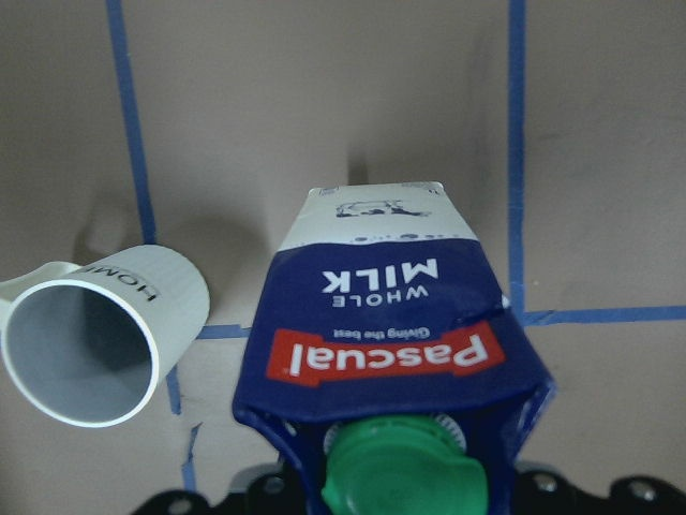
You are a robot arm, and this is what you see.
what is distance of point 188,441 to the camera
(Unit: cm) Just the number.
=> 37
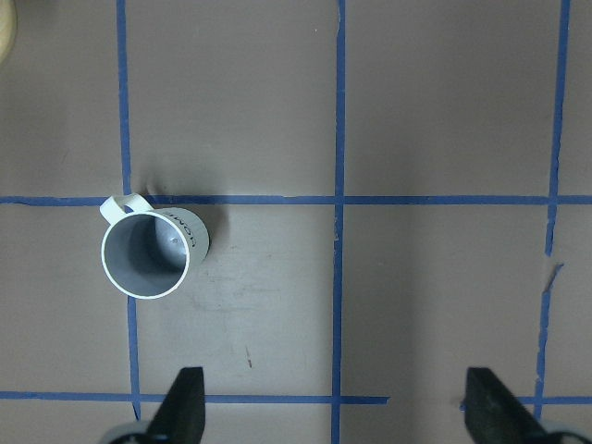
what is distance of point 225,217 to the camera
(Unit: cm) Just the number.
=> 49
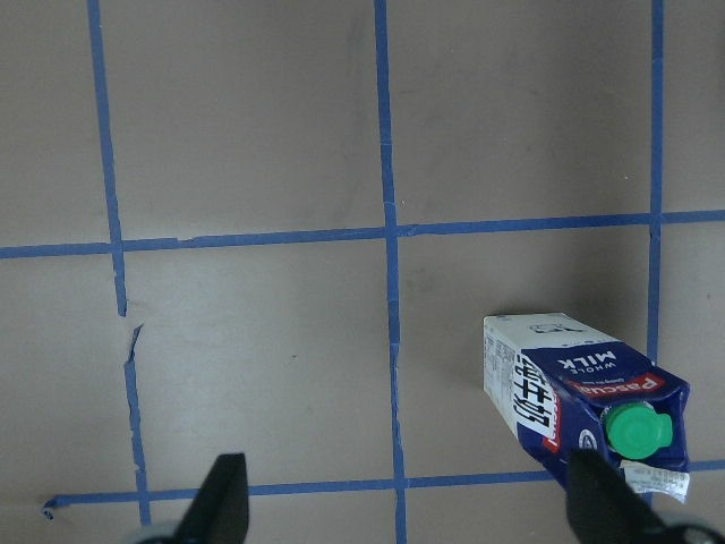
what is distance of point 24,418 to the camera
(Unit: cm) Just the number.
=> 49
